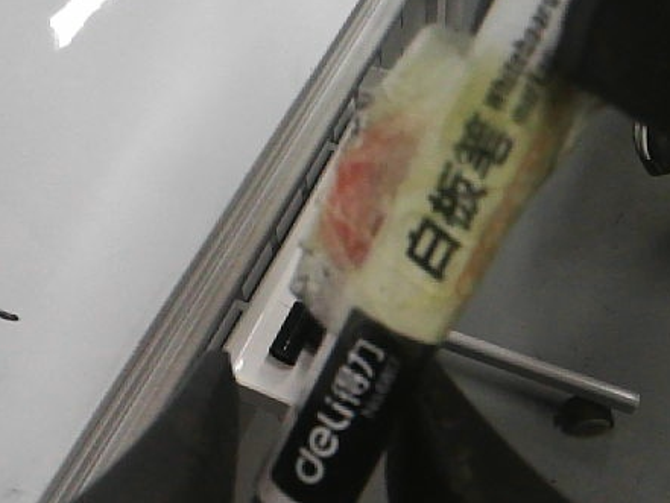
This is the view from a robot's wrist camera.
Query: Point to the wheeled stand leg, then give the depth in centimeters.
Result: (543, 377), 116.0 centimetres
